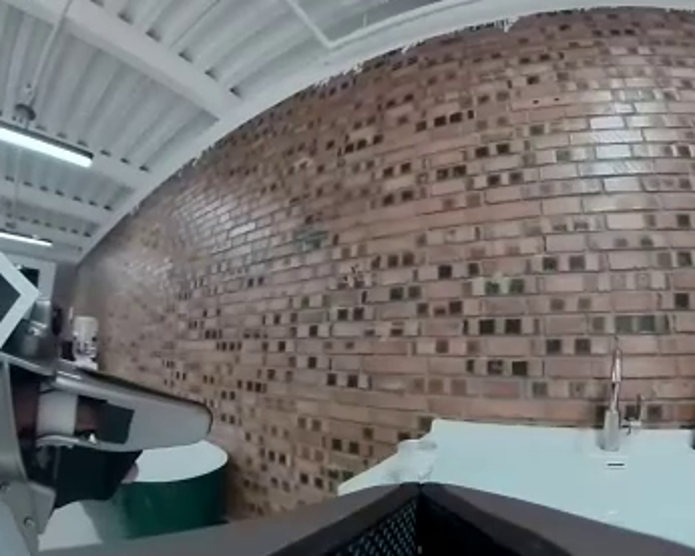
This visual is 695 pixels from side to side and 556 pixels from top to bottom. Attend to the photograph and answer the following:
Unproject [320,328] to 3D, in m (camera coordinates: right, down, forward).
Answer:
(-0.108, 0.192, 1.184)

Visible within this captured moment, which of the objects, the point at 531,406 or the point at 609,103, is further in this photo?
the point at 609,103

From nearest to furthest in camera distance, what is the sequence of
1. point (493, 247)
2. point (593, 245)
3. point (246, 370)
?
1. point (593, 245)
2. point (493, 247)
3. point (246, 370)

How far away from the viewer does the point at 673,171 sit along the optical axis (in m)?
0.57

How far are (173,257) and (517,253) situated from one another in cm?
221.3

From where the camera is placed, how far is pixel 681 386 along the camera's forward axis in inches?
17.47

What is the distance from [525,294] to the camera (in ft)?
2.52

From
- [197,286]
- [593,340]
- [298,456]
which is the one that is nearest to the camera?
[593,340]

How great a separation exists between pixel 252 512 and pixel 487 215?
1657 millimetres

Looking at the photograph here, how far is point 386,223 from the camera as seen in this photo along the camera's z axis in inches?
43.95

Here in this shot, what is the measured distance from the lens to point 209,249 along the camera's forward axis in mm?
1848

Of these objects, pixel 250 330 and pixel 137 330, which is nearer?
pixel 250 330

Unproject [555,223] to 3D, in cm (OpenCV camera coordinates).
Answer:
(59.5, -18.4, 76.3)

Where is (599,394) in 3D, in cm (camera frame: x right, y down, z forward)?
(65.4, 28.8, 57.5)

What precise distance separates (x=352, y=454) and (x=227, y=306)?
1.01 m

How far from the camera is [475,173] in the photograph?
960 millimetres

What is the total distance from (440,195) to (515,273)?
383 millimetres

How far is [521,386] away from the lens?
70.8cm

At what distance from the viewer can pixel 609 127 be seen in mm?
722

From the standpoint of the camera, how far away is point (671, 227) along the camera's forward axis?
554 mm

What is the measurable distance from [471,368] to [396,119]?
103.9cm

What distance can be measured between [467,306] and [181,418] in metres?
0.83

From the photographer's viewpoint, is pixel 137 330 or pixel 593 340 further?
pixel 137 330
